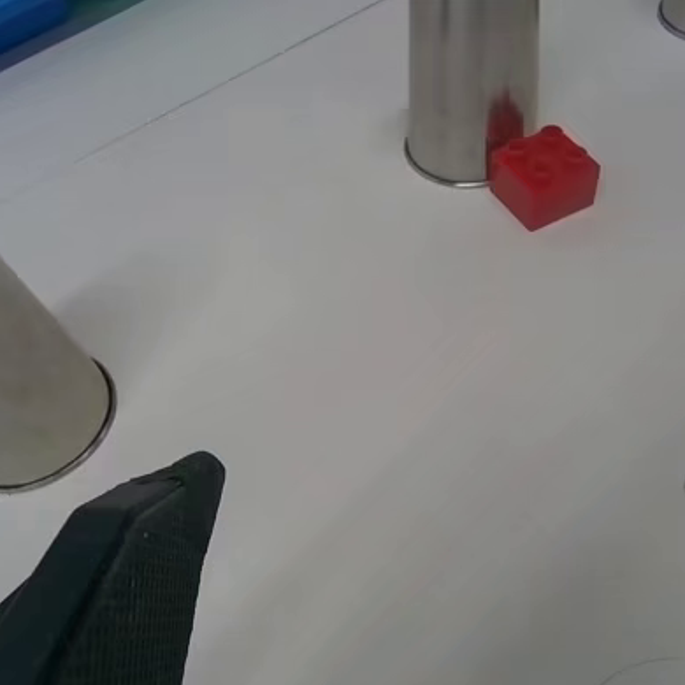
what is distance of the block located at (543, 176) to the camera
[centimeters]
27.2 cm.
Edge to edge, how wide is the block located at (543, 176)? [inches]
1.5 in.
